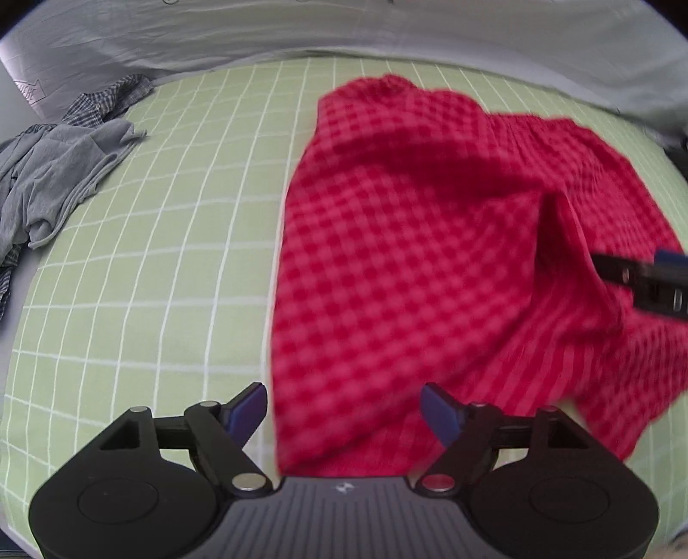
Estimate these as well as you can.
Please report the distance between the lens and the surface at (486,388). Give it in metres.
It's 0.180m away.
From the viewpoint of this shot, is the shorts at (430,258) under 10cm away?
No.
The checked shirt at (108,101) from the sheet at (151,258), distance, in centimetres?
It's about 36.1cm.
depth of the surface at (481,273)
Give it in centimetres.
Around 20.6cm.
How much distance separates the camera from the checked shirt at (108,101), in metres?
The camera is 0.313m from the checked shirt at (108,101).
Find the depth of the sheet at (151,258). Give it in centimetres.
Around 22.5cm.
